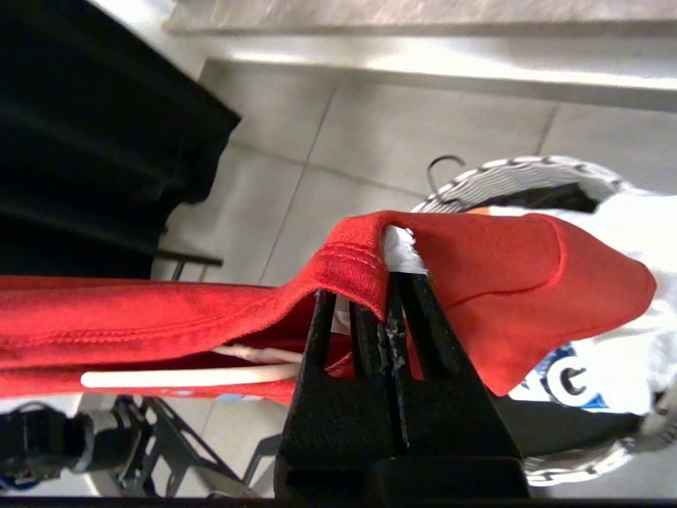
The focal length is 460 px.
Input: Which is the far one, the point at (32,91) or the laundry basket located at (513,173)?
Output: The laundry basket located at (513,173).
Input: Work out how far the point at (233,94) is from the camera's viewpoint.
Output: 62.8 in.
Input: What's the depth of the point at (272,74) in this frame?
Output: 57.8 in.
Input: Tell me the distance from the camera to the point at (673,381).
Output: 15.6 in.
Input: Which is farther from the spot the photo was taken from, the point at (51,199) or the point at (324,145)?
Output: The point at (324,145).
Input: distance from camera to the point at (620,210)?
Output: 16.7 in.
